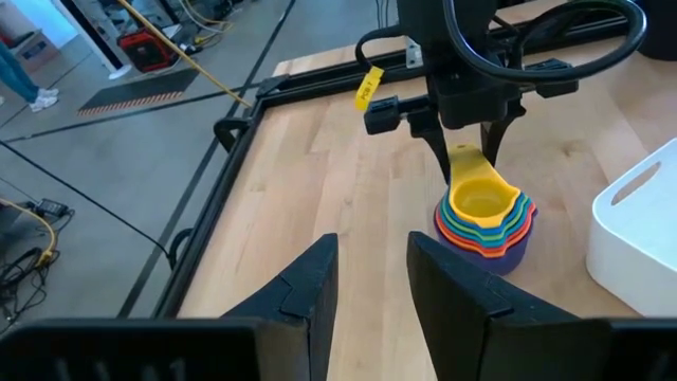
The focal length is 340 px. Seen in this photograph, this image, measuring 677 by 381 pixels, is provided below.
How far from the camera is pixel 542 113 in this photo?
0.437m

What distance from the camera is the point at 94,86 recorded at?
13.320 ft

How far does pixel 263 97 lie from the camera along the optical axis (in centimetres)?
66.0

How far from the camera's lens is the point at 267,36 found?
3.401m

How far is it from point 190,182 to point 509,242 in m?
2.131

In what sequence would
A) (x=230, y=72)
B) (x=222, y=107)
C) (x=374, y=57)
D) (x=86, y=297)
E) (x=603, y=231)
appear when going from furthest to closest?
(x=230, y=72) > (x=222, y=107) > (x=86, y=297) > (x=374, y=57) > (x=603, y=231)

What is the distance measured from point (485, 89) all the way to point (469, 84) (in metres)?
0.012

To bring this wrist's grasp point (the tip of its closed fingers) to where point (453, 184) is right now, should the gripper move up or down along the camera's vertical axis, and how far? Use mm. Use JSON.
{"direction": "up", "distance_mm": 27}

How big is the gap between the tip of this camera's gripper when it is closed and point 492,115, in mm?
192

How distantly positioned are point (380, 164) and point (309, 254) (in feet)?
1.270

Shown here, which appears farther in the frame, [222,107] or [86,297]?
[222,107]

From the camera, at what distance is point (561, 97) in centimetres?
44.5

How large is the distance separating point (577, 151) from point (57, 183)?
11.126ft

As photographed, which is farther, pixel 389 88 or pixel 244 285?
pixel 389 88

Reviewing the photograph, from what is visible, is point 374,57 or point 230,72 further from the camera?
point 230,72

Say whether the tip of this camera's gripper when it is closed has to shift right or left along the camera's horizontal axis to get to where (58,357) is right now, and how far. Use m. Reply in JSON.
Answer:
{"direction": "left", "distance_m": 0.040}

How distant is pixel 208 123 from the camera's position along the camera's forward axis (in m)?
2.569

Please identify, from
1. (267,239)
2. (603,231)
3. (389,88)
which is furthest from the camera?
(389,88)

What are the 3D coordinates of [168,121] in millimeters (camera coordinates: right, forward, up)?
(-1424, 2809, 599)

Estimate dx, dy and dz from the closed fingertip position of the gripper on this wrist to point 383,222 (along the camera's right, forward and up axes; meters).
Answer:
(0.039, 0.290, -0.015)

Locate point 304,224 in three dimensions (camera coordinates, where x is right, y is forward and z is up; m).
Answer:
(-0.047, 0.436, -0.039)

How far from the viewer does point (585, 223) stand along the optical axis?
0.324 m

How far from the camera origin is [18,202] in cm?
251.5

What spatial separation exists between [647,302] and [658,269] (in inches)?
1.68

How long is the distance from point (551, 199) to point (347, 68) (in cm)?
42.6

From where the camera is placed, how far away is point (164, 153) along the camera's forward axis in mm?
2461

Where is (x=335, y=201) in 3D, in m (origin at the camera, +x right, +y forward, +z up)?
(-0.007, 0.446, -0.010)
